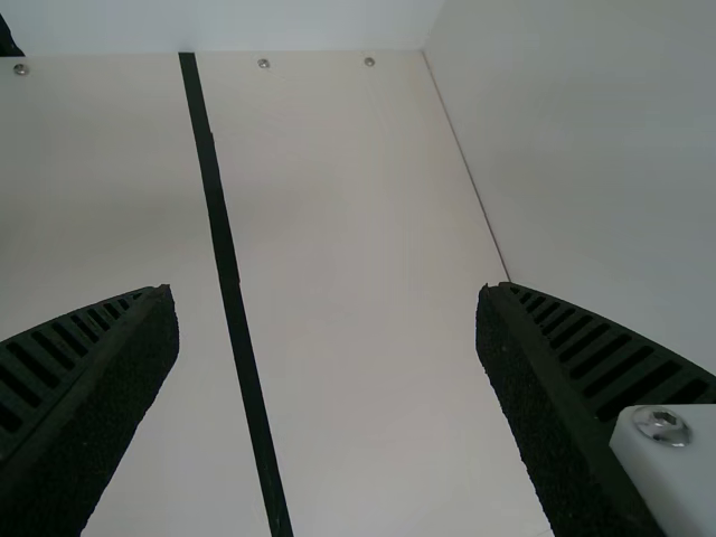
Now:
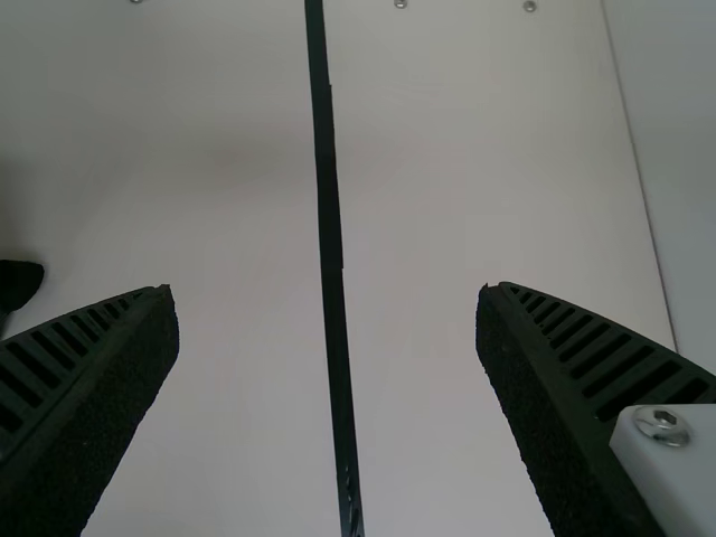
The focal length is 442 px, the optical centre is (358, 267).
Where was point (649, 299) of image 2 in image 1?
[495, 276]
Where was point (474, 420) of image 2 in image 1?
[370, 394]
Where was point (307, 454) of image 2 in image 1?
[226, 449]
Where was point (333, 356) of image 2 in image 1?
[240, 359]
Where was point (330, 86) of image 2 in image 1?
[211, 134]
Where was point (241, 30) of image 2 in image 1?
[125, 94]
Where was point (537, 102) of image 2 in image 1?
[386, 134]
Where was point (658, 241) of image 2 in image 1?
[495, 230]
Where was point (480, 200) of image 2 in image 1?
[350, 215]
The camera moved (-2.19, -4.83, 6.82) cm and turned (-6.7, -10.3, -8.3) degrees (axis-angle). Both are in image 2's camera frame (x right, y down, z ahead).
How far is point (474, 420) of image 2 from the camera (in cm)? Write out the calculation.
Match in image 1: (370, 394)
Lens distortion: small
With the camera's turn undone = (370, 394) rotated by (6.7, 10.3, 8.3) degrees = (434, 348)
Disparity in y = 348 − 420 = -72 px
Pixels from centre = 348 − 267 = 81 px
Depth = (focal length × move down − pixels from centre × move ahead) / disparity = (442 × (-4.83) − 81 × 6.82) / (-72) = (-2134.86 − 552.42) / (-72) = -2687.28 / (-72) = 37.3 cm
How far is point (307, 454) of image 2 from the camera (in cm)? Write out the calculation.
Match in image 1: (226, 449)
Lens distortion: small
With the camera's turn undone = (226, 449) rotated by (6.7, 10.3, 8.3) degrees = (293, 372)
Disparity in y = 372 − 454 = -82 px
Pixels from centre = 372 − 267 = 105 px
Depth = (focal length × move down − pixels from centre × move ahead) / disparity = (442 × (-4.83) − 105 × 6.82) / (-82) = (-2134.86 − 716.1) / (-82) = -2850.96 / (-82) = 34.8 cm
